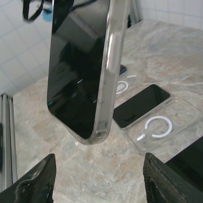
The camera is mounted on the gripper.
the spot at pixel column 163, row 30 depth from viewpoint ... 25.6 inches
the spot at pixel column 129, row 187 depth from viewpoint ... 11.6 inches
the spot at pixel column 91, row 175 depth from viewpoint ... 13.0 inches
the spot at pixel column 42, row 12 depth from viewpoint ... 25.5 inches
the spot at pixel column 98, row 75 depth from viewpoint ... 3.3 inches
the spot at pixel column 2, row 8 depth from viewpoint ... 22.9 inches
